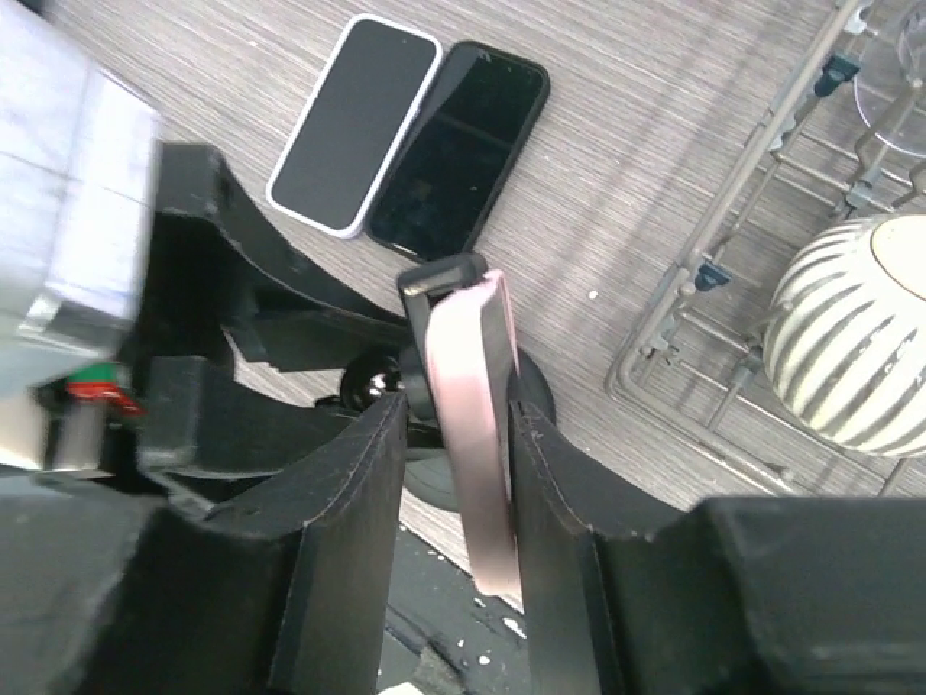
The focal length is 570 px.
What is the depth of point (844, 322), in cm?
21.1
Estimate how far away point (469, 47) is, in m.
0.375
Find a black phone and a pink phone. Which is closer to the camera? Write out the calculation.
Black phone: pixel (486, 97), depth ≈ 37.0 cm
Pink phone: pixel (470, 351), depth ≈ 13.1 cm
Comparison: 13.1 < 37.0
Answer: pink phone
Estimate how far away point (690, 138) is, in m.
0.353
